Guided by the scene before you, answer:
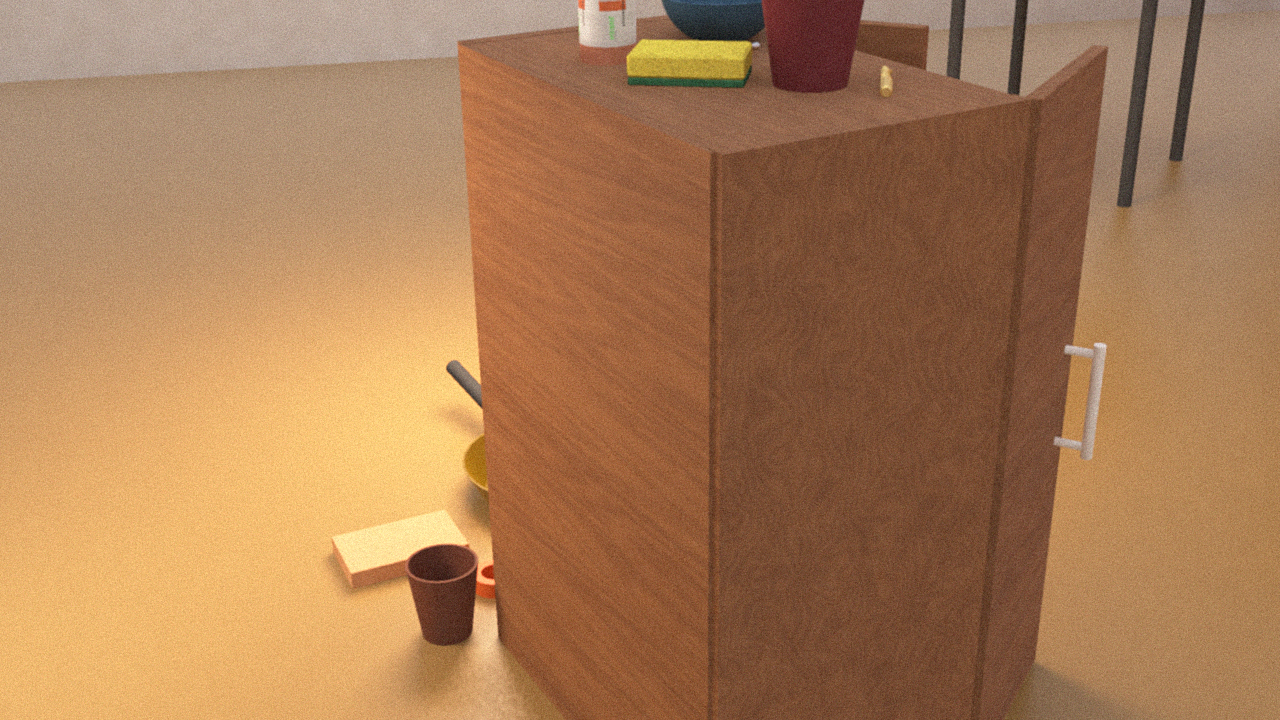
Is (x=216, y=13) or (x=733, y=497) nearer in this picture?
(x=733, y=497)

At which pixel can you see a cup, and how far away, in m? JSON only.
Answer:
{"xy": [444, 599], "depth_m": 1.472}

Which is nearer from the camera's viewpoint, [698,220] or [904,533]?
[698,220]

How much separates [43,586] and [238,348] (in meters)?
0.681

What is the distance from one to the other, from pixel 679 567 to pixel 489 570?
0.566m

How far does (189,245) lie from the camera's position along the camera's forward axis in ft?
8.851

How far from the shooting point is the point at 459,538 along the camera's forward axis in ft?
5.459

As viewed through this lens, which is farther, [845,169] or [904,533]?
[904,533]

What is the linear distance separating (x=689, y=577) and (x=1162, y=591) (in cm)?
74.2

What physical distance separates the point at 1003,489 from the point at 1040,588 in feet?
0.922

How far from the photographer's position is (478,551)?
5.504 ft

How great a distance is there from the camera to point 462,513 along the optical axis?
1759 millimetres

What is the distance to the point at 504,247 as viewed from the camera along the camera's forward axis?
49.76 inches

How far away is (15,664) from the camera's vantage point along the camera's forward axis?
1.488m

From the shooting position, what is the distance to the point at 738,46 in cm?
111.0

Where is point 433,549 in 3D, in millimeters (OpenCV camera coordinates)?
(-223, 205, 1526)

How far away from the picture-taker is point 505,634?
1.494 metres

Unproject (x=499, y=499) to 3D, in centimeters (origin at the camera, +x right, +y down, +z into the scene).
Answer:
(-14.1, 14.0, 141.9)
